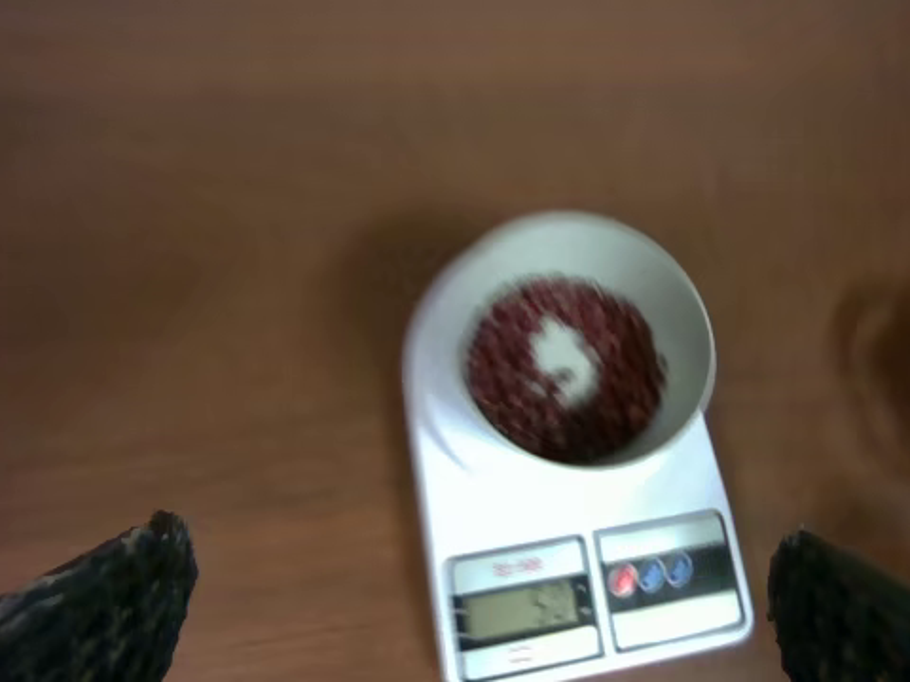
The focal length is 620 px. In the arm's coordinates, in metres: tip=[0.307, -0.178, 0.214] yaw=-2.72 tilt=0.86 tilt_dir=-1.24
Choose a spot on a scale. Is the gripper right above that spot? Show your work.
Scale: at (586, 588)
Going straight down, the gripper lands at: (442, 587)
Error right in the image ≈ 0.068 m
Error up in the image ≈ 0.000 m
Image right, in the arm's axes = (cos(yaw), sin(yaw)) = (cos(-2.72), sin(-2.72)) = (-0.912, -0.409)
Image up, in the arm's axes = (-sin(yaw), cos(yaw)) = (0.409, -0.912)
Move = error right · image right + error up · image up = 0.068 · (-0.912, -0.409) + 0.000 · (0.409, -0.912) = (-0.062, -0.028) m
New position = tip + move = (0.307, -0.178) + (-0.062, -0.028) = (0.245, -0.206) m
Distance to move = √((-0.062)² + (-0.028)²) = 0.068 m
Lined up (within 0.02 m)? 0.068 ≥ 0.02, so no
